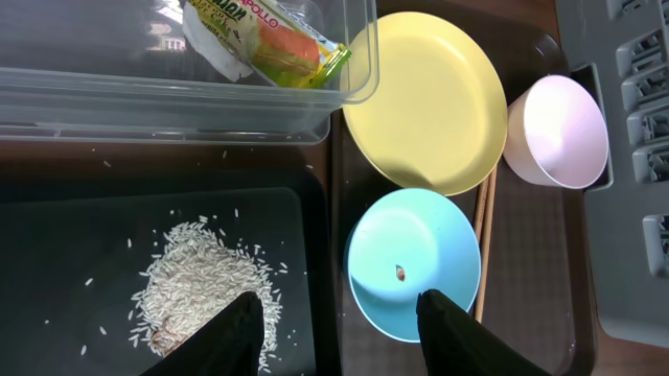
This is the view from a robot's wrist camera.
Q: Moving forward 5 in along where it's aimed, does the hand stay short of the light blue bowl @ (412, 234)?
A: yes
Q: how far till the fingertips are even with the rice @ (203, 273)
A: 126 mm from the fingertips.
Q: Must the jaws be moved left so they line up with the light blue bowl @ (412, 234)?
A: no
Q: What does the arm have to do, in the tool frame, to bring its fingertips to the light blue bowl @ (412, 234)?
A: Shift 70 mm right, 105 mm down and 194 mm forward.
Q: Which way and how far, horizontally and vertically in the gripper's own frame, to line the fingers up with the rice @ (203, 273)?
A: The alignment correction needed for the rice @ (203, 273) in gripper coordinates is 98 mm left and 94 mm down.
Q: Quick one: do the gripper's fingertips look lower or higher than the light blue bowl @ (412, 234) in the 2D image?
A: In the 2D image, the gripper's fingertips appear lower than the light blue bowl @ (412, 234).
